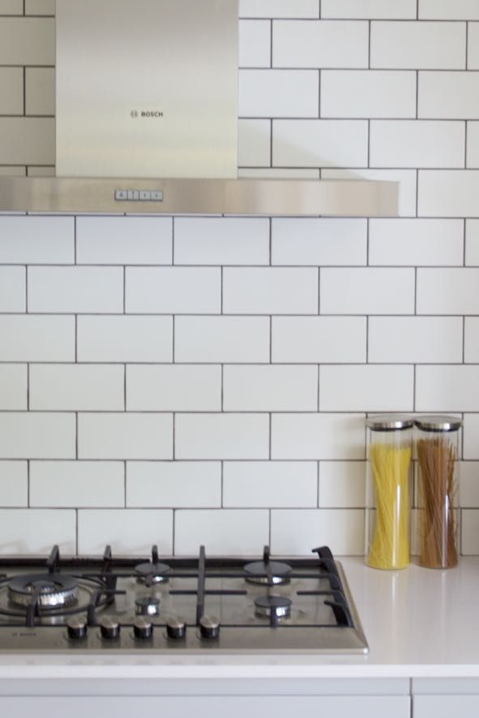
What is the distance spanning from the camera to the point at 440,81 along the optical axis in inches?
96.3

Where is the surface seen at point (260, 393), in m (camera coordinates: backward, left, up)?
(-2.53, -0.05, -0.07)

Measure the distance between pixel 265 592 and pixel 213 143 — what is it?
0.88 meters

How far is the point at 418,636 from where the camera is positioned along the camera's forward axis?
2.11m

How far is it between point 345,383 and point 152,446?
0.44 meters

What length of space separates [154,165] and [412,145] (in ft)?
2.03

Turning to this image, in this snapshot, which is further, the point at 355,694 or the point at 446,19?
the point at 446,19

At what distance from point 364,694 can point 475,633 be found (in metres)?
0.25

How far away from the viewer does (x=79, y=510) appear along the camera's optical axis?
2555 millimetres

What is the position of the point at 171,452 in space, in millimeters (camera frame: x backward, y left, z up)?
(-2538, 146, -199)

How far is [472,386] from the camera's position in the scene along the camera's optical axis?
8.33 ft

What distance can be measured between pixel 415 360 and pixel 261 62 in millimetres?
721

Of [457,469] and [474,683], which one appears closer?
[474,683]

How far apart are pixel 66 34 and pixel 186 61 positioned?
23 cm

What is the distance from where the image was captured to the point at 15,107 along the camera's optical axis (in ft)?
7.99

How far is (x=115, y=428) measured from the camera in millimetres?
2530

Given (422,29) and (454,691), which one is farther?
(422,29)

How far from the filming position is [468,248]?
2.50m

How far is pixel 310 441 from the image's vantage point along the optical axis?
2542mm

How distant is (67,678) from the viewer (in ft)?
6.58

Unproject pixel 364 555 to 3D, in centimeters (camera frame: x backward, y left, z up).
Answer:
(-257, -27, -42)
